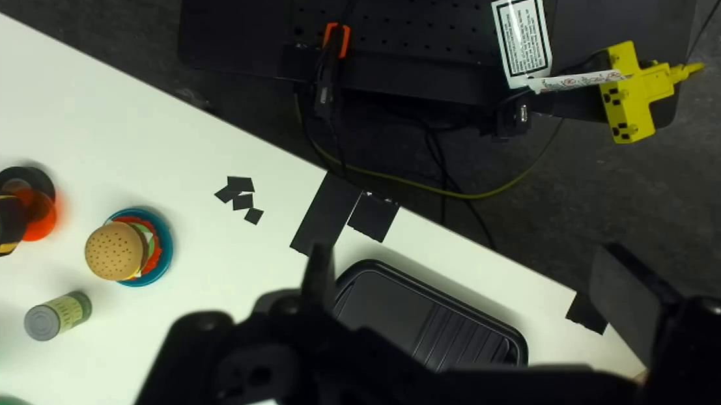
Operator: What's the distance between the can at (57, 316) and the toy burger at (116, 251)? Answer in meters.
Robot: 0.108
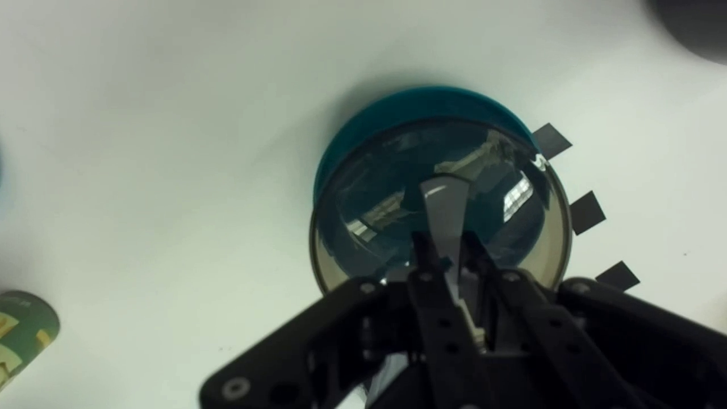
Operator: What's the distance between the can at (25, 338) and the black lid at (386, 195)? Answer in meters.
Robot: 0.234
